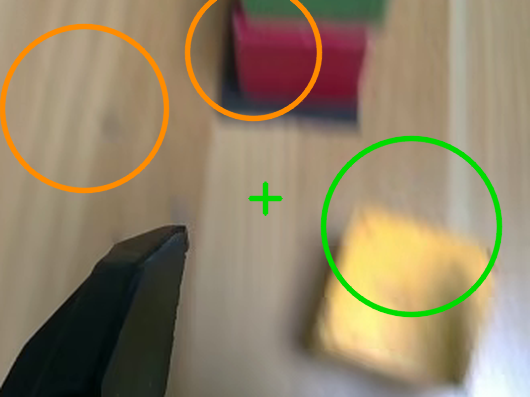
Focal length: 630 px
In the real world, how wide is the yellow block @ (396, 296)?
The width of the yellow block @ (396, 296) is 0.042 m.
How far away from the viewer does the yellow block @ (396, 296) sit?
From where the picture was taken, the yellow block @ (396, 296) is about 0.161 m away.
